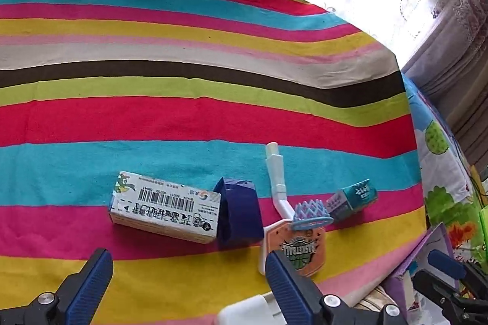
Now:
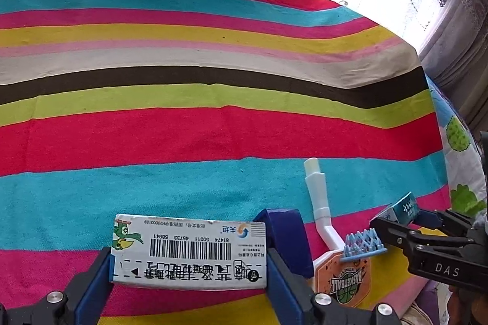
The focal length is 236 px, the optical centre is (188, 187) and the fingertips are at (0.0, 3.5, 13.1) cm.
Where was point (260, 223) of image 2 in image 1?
[217, 193]
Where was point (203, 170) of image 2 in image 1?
[174, 148]
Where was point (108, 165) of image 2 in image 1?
[96, 140]
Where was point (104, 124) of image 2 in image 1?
[95, 107]
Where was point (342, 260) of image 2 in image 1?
[293, 229]
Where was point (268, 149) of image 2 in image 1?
[235, 134]
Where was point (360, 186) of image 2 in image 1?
[322, 173]
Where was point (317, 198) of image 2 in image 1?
[274, 176]
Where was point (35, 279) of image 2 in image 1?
[28, 230]
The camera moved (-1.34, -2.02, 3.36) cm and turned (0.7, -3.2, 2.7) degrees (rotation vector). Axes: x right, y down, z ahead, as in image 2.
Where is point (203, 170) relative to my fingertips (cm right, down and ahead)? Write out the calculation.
Match in image 1: (174, 148)
Lens distortion: small
With the camera's turn undone = (174, 148) rotated by (-0.7, 3.2, -2.7) degrees = (185, 151)
Shift in y = 151 - 170 = -19 px
Pixels from centre = 151 - 187 = -36 px
Depth = (focal length * move down - pixels from centre * move ahead) / shift = (236 * (-2.02) - (-36) * 3.36) / (-19) = (-476.72 - (-120.96)) / (-19) = -355.76 / (-19) = 18.7 cm
Right of the camera = (x - centre x) * depth / focal length = (203 - 188) * 18.7 / 236 = 1.2 cm
Down from the camera = (y - centre y) * depth / focal length = (170 - 187) * 18.7 / 236 = -1.3 cm
From the fingertips = (right, down, depth) - fingertips = (1.2, -1.3, 18.7) - (0.0, 3.5, 13.1) = (1.2, -4.8, 5.6) cm
Between the fingers? no
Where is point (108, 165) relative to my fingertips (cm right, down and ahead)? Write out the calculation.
Match in image 1: (96, 140)
Lens distortion: too large to triangulate
Estimated depth ≈ 17.3 cm
Right of the camera ≈ -6.1 cm
Down from the camera ≈ -1.7 cm
From the fingertips = (right, down, depth) - fingertips = (-6.1, -1.7, 17.3) - (0.0, 3.5, 13.1) = (-6.1, -5.2, 4.2) cm
Between the fingers? no
